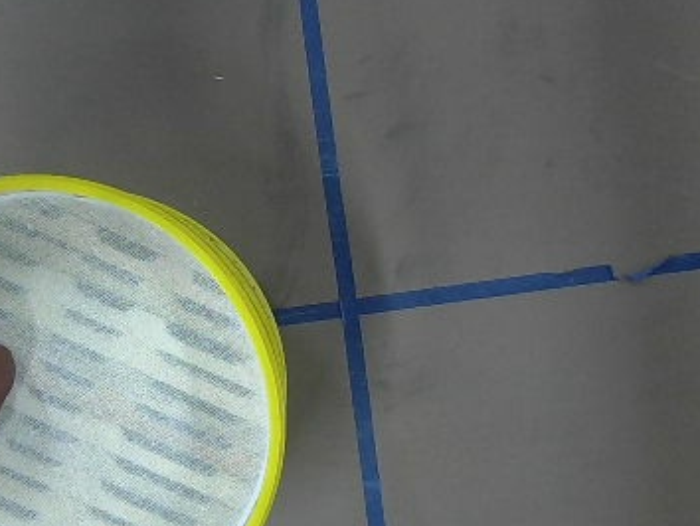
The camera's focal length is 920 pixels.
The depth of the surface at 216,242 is 48.4 cm.
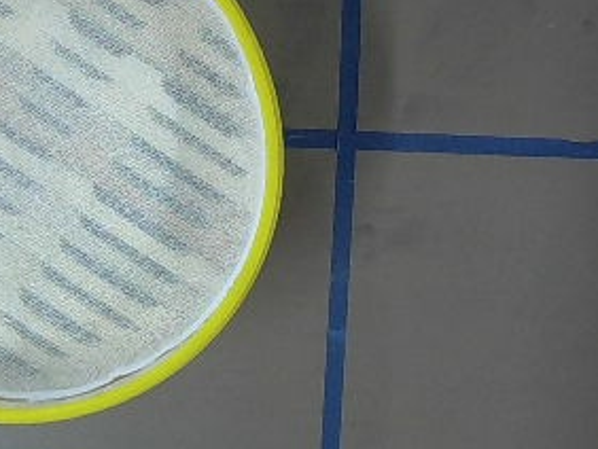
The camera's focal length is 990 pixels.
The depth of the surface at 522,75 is 51.6 cm.
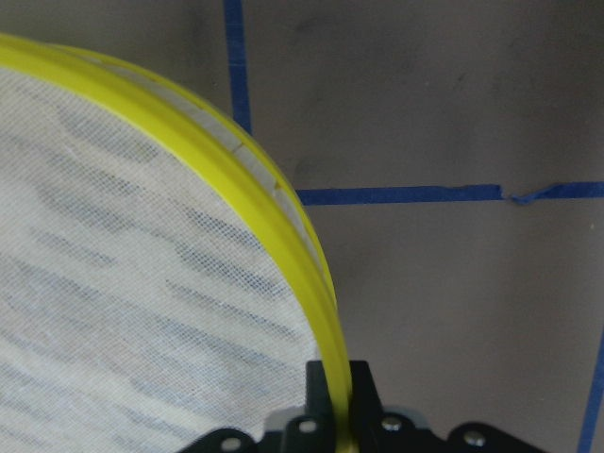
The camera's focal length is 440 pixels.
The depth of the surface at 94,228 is 14.6 cm.
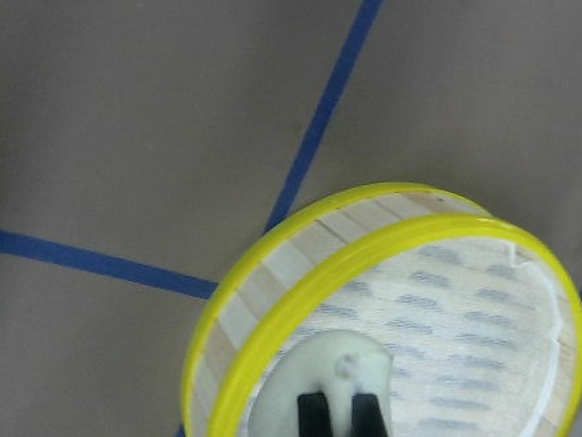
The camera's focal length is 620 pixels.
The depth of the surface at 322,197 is 33.6 cm.
